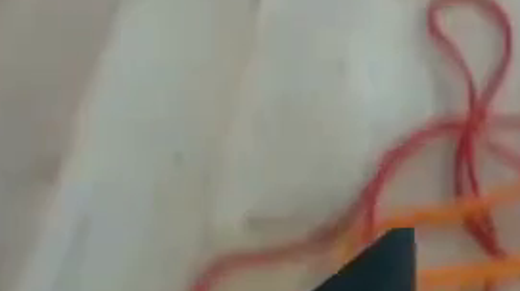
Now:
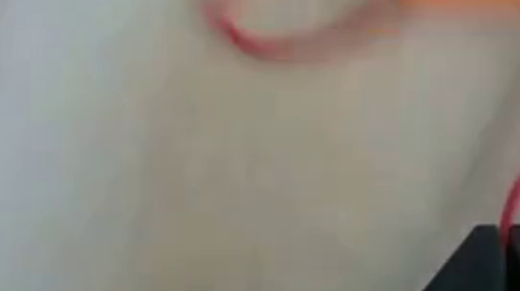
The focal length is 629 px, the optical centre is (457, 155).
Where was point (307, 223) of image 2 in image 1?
out of view
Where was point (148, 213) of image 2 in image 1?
out of view
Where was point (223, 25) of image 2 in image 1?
out of view
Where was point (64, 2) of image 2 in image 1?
out of view
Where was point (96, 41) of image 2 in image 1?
out of view
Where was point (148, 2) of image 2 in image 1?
out of view
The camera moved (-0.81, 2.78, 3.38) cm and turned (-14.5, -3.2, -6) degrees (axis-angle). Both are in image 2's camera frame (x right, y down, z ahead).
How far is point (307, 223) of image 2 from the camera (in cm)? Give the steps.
Same point in image 1: out of view, so can't triangulate
Estimated depth ≈ 12.4 cm
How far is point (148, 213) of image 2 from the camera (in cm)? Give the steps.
Same point in image 1: out of view, so can't triangulate
Estimated depth ≈ 12.4 cm
